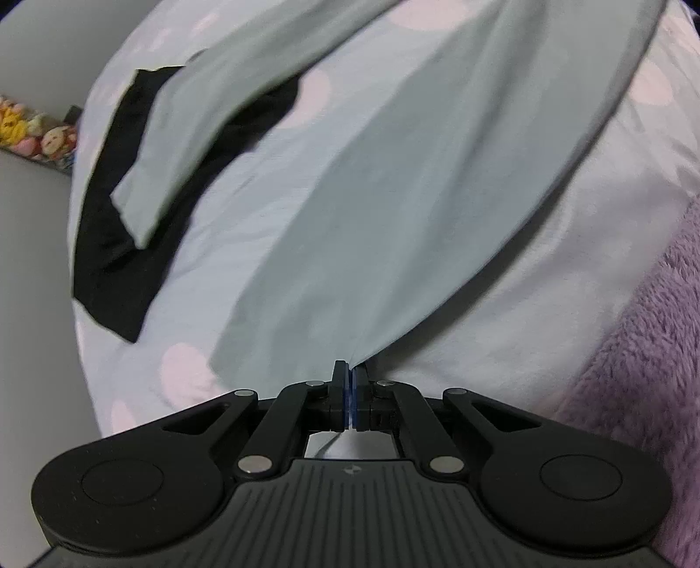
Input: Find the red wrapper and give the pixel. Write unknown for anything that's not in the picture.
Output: unknown
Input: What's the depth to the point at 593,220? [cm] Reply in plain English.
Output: The camera is 14.3 centimeters from the point at 593,220.
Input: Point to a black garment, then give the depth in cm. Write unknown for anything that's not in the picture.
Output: 114,245, 30.7 centimeters
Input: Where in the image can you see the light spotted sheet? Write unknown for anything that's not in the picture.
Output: 245,245
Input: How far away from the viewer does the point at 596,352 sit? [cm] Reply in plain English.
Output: Its depth is about 13.5 centimeters.
